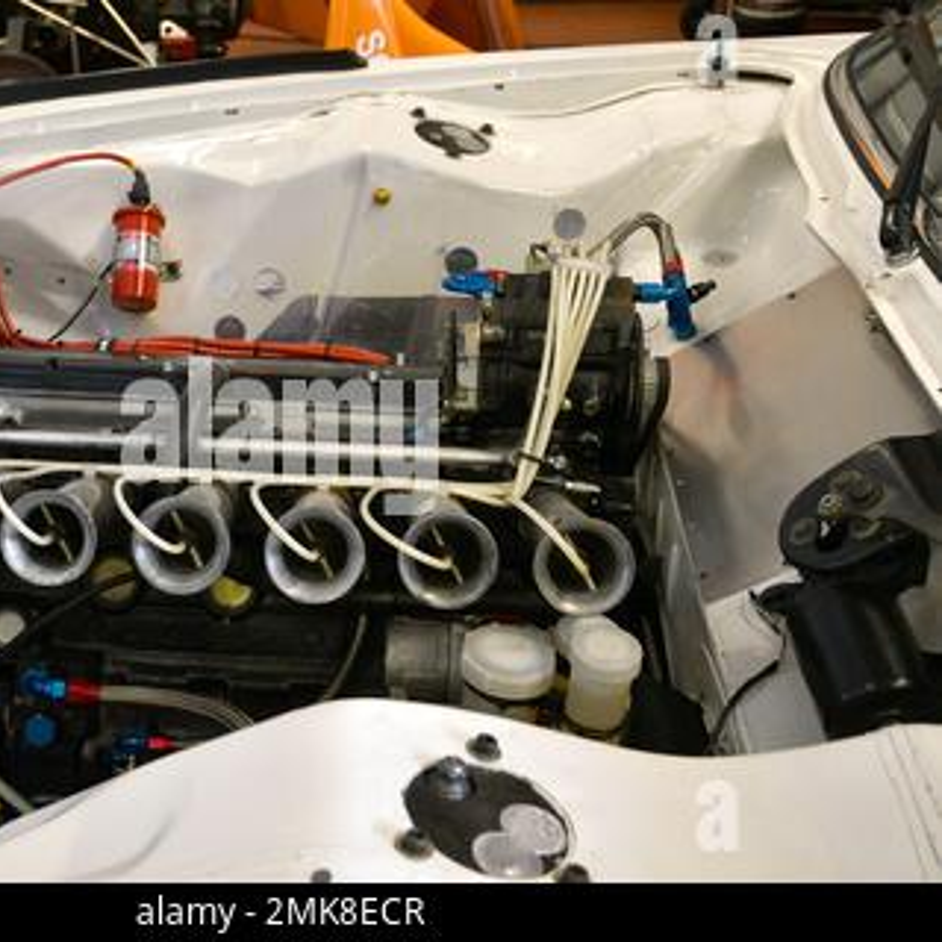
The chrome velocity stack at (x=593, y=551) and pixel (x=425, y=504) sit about 0.14m from each other.
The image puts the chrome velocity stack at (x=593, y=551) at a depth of 1.65m.
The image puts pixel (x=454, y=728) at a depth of 1.39m.
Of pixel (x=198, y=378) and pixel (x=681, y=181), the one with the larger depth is pixel (x=681, y=181).
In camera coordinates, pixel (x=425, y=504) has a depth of 1.67m.
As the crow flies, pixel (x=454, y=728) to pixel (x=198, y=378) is 0.48m.
